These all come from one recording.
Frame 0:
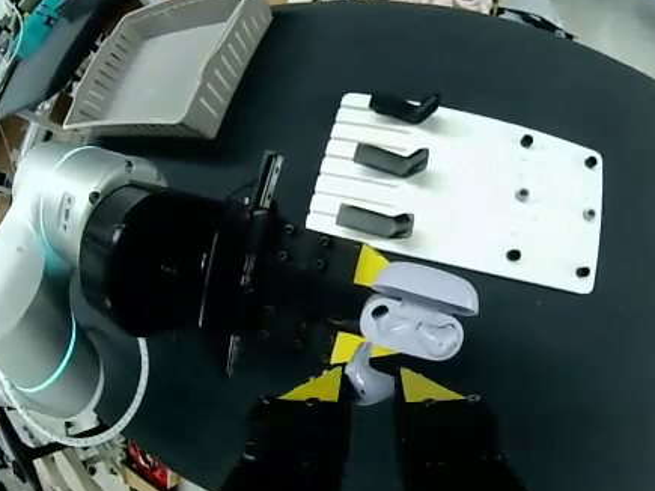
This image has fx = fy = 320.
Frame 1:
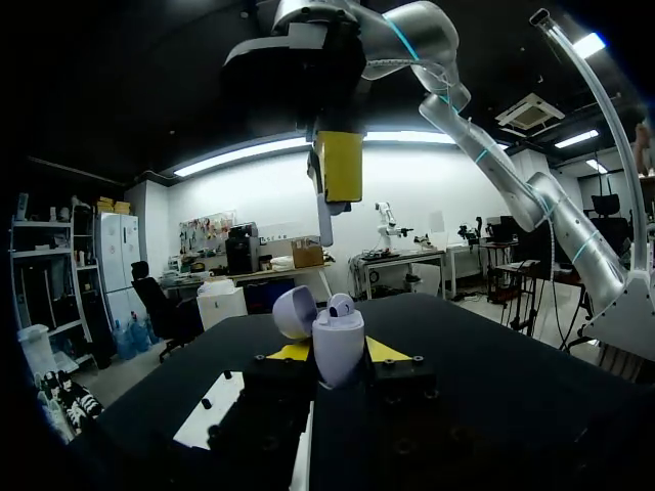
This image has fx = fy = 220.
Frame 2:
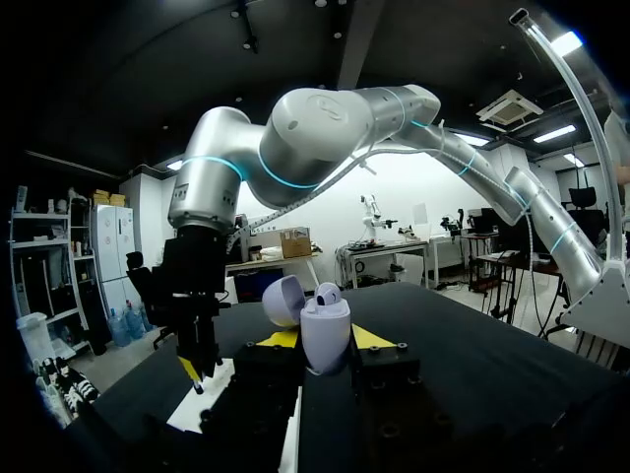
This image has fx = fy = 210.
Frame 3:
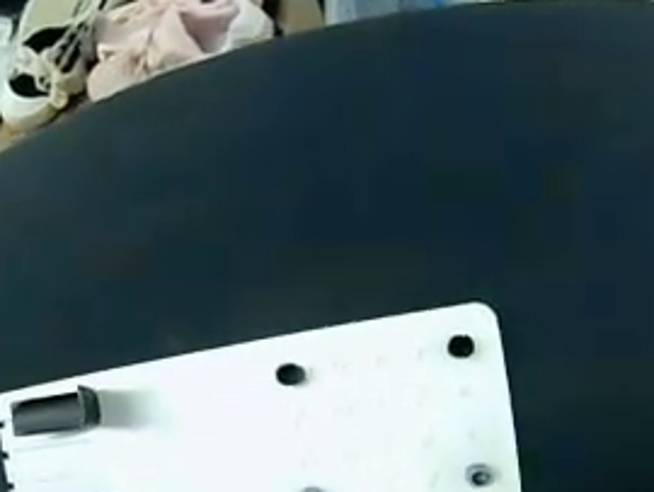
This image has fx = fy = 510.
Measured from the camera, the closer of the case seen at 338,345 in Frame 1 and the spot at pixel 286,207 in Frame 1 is the case seen at 338,345 in Frame 1.
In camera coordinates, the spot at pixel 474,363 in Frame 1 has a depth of 241 mm.
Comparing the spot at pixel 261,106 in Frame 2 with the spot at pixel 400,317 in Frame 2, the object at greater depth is the spot at pixel 261,106 in Frame 2.
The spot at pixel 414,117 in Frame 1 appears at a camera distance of 2612 mm.
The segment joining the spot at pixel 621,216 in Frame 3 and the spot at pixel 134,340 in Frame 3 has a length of 271 mm.
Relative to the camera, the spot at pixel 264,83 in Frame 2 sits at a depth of 2135 mm.
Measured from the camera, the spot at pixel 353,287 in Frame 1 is 3039 mm away.
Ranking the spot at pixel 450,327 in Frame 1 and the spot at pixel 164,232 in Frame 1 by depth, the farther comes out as the spot at pixel 164,232 in Frame 1.
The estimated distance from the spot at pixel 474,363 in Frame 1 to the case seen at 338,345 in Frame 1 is 276 mm.
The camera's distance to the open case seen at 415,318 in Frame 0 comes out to 136 mm.
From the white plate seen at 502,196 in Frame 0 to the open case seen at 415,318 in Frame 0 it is 199 mm.
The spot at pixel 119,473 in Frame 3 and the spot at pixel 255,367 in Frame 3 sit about 99 mm from each other.
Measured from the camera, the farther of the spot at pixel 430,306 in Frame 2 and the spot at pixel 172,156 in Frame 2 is the spot at pixel 172,156 in Frame 2.
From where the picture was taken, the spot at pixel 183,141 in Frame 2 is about 2460 mm away.
